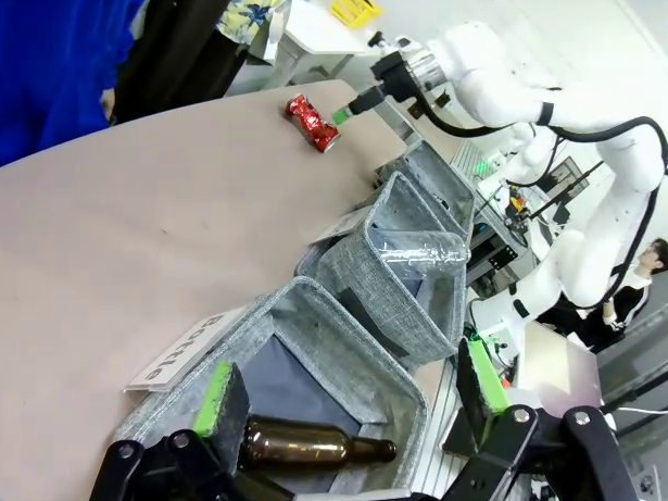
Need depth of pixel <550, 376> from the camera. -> 1.02 m
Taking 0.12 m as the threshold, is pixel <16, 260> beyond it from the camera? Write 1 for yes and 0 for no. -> 1
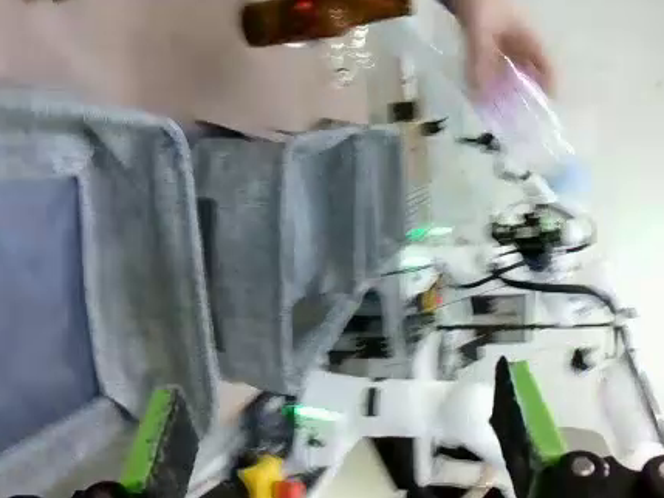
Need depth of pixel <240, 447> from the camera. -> 0.84 m
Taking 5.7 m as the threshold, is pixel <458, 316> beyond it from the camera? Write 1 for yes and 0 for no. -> 0
